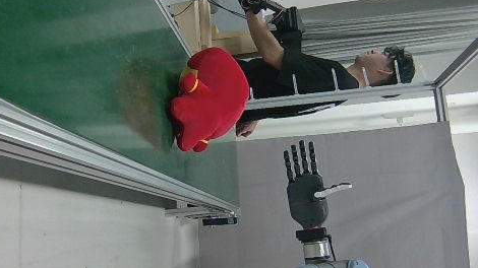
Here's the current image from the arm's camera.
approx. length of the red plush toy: 0.17 metres
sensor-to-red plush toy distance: 0.74 metres
